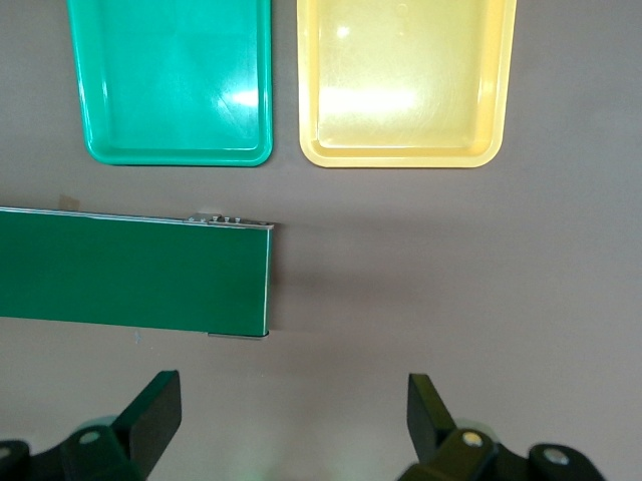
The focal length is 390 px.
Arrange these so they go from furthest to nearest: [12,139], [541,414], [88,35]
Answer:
[541,414] → [12,139] → [88,35]

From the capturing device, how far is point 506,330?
0.589m

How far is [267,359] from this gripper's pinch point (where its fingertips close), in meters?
0.468

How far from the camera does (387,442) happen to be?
63.9 centimetres

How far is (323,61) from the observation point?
50.8cm

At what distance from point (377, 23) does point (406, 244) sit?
29.6 centimetres

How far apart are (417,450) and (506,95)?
487 mm

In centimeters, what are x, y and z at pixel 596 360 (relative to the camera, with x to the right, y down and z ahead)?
(42.4, 18.4, 59.8)

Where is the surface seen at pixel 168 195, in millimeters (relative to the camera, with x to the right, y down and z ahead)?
(-223, -66, 554)

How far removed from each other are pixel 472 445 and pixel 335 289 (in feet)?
1.573

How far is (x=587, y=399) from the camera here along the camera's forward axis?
61.3cm

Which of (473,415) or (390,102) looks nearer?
(390,102)

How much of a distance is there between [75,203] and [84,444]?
0.556m

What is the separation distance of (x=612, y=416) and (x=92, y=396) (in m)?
0.845

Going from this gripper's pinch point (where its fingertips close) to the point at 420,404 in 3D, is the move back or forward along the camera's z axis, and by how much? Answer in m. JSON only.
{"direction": "back", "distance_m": 0.036}

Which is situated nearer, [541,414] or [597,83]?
[597,83]

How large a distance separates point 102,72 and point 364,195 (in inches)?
15.43

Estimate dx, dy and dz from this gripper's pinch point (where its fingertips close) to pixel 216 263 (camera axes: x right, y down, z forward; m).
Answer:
(-0.129, -0.032, 0.343)

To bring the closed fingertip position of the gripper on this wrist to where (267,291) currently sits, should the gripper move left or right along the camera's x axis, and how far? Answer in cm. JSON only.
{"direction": "left", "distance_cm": 6.4}

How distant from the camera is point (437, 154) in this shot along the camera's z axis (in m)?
0.523

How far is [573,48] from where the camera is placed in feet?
1.632

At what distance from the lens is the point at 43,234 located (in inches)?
19.71

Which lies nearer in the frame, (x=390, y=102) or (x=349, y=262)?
(x=390, y=102)

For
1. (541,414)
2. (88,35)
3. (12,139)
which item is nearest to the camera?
(88,35)

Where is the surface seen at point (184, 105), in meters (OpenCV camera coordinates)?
(-0.190, -0.186, 0.526)

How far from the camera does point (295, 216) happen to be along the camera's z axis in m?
0.557

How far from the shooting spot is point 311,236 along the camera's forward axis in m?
0.563
